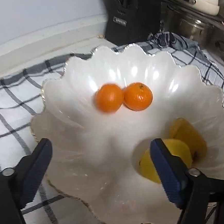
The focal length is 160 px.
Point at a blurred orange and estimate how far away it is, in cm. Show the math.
Location: (109, 98)
Endpoints: (93, 98), (123, 98)
Apparent size = 123 - 93 = 30 px
Actual size: about 4.5 cm
Depth = focal length * actual size / apparent size = 160 * 4.5 / 30 = 24.0 cm
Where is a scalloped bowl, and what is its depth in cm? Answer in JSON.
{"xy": [193, 78], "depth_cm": 25.2}
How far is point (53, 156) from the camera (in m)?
0.15
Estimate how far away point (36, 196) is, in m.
0.16
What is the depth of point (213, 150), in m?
0.18
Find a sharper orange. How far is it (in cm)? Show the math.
Location: (138, 96)
Endpoints: (137, 82), (138, 111)
Apparent size = sqrt((138 - 137)^2 + (111 - 82)^2) = 29 px
Actual size: about 4.5 cm
Depth = focal length * actual size / apparent size = 160 * 4.5 / 29 = 24.8 cm
